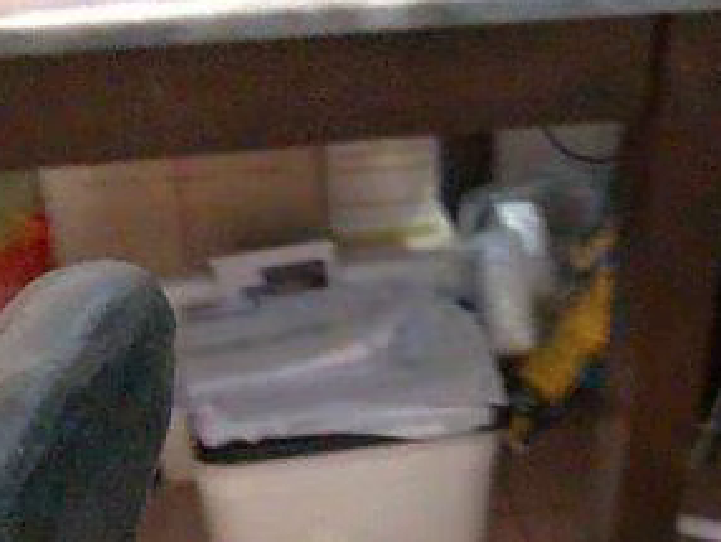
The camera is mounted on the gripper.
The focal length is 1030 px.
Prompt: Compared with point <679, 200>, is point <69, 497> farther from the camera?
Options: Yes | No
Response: No

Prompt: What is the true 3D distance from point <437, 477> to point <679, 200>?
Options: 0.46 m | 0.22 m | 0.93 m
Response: 0.46 m

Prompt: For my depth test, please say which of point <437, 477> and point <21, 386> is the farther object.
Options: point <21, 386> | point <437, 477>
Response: point <437, 477>

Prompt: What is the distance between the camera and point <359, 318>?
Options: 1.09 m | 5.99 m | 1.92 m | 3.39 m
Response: 1.09 m

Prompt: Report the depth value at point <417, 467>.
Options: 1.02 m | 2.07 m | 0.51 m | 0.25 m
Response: 1.02 m

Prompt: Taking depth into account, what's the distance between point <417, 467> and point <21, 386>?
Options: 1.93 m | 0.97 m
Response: 0.97 m

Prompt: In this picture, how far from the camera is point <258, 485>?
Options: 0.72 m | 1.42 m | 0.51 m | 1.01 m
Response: 1.01 m

